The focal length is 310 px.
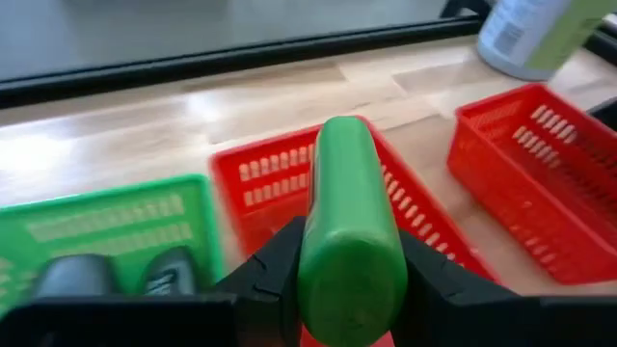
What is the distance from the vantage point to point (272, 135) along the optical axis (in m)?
0.283

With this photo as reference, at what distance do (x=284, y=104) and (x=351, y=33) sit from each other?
0.145 m

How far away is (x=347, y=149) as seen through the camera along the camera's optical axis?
0.341ft

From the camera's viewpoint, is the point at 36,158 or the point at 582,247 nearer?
the point at 582,247

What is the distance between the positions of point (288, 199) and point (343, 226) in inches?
6.47

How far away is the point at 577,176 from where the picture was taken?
270 millimetres

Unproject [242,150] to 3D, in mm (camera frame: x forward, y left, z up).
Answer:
(191, 42, 16)

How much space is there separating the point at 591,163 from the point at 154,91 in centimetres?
39.4

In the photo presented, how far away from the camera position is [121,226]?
179 millimetres

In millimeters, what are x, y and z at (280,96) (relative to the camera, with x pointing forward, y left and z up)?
(318, 32, 81)

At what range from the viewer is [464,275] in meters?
0.066

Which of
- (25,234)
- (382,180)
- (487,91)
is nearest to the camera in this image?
(382,180)

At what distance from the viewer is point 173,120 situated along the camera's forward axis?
0.918ft

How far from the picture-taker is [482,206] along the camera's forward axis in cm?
25.9

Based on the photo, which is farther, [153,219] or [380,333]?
[153,219]

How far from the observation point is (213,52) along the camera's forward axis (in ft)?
1.061

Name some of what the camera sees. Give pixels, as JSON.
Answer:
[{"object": "small green mesh basket", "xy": [115, 231]}]

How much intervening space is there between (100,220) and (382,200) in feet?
0.530
